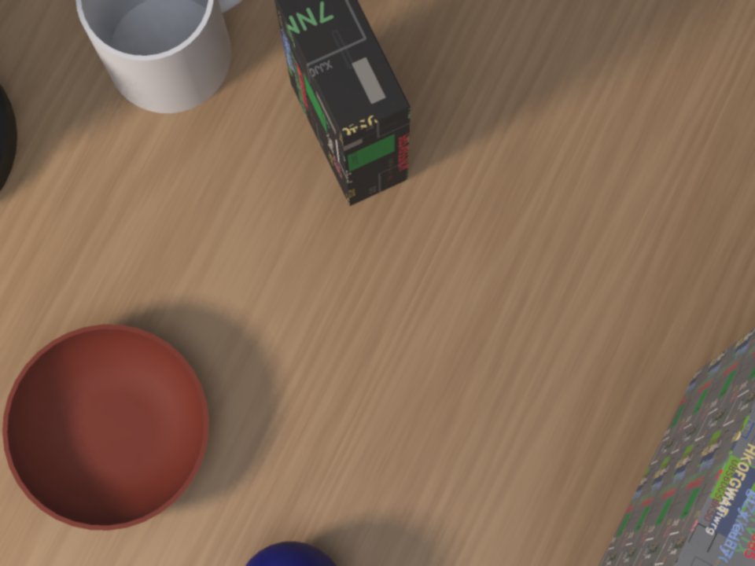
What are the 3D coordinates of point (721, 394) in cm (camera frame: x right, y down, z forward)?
(18.1, 5.8, 85.9)

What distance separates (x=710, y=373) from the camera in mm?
954

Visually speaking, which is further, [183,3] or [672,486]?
[183,3]

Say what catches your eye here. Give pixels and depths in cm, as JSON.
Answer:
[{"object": "bowl", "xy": [105, 427], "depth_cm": 102.8}]

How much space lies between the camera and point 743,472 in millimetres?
729

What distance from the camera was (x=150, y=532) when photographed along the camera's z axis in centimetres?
101.9

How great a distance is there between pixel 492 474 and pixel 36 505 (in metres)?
0.281

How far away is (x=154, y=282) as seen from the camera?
41.32 inches

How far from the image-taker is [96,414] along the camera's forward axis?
1.030m

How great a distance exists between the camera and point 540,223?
1.055m

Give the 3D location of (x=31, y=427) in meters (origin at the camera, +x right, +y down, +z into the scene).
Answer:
(-0.215, 0.090, 1.017)

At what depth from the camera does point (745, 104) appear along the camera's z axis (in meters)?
1.069

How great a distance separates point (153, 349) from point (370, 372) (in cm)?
13.7

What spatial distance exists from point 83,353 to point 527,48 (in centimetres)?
35.0

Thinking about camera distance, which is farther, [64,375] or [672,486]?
[64,375]

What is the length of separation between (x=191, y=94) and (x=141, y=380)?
186mm

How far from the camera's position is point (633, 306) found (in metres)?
1.044

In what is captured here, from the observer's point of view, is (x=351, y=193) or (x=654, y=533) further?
(x=351, y=193)
